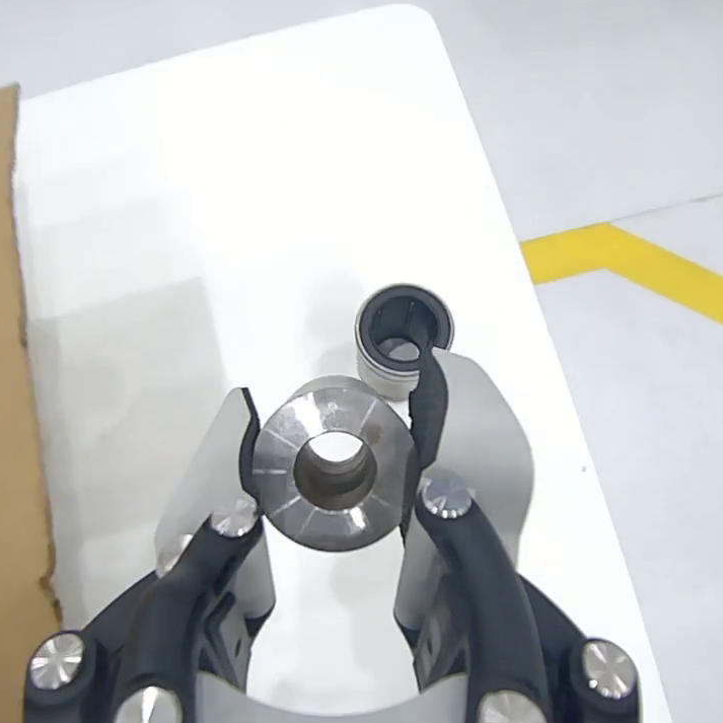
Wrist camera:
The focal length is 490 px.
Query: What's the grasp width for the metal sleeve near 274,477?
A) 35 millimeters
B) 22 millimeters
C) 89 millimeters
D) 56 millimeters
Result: A)
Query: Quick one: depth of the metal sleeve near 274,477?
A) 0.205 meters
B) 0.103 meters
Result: B)
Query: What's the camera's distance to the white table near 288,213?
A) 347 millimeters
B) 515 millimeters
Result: A)
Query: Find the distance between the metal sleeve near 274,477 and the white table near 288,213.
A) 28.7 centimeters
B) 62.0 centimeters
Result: A)
